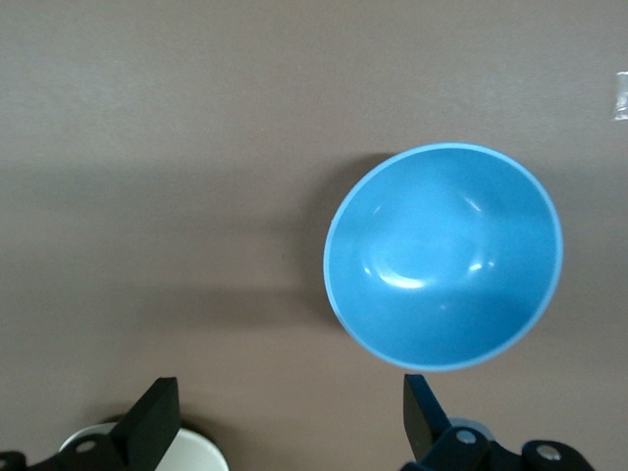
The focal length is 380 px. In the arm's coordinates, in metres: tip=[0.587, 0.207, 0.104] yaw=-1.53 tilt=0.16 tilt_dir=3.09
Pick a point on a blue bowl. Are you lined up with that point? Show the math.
Blue bowl: at (444, 255)
Spot straight below the gripper: (305, 285)
Offset right in the image ≈ 0.098 m
Offset up in the image ≈ 0.023 m
Image right, in the arm's axes = (cos(yaw), sin(yaw)) = (cos(-1.53), sin(-1.53)) = (0.041, -0.999)
Image up, in the arm's axes = (-sin(yaw), cos(yaw)) = (0.999, 0.041)
Move = offset right · image right + offset up · image up = 0.098 · (0.041, -0.999) + 0.023 · (0.999, 0.041) = (0.027, -0.097) m
Goal = tip + move = (0.587, 0.207) + (0.027, -0.097) = (0.614, 0.110) m
Distance to move = √(0.027² + (-0.097)²) = 0.101 m
Lined up (within 0.02 m)? 0.101 ≥ 0.02, so no
